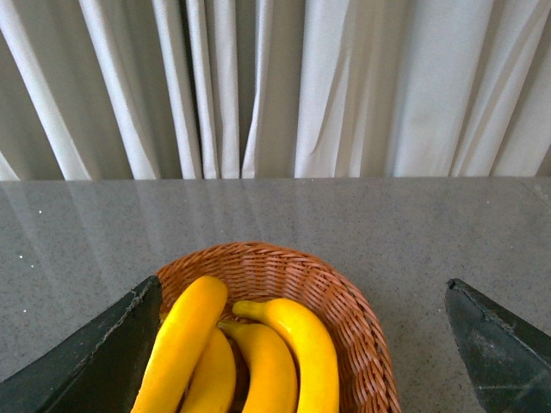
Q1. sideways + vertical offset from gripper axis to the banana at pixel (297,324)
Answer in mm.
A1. 11 mm right, 171 mm down

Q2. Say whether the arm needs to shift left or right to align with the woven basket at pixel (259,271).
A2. Left

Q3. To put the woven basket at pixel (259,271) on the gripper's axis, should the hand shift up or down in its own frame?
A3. Down

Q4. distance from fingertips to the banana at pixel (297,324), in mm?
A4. Approx. 219 mm

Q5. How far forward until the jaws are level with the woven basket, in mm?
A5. Approx. 216 mm

